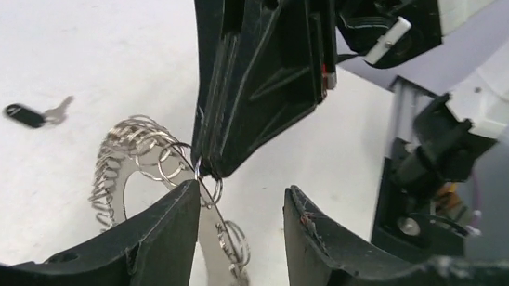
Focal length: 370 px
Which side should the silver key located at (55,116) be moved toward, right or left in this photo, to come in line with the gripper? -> Right
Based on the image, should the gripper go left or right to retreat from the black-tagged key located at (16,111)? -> Right
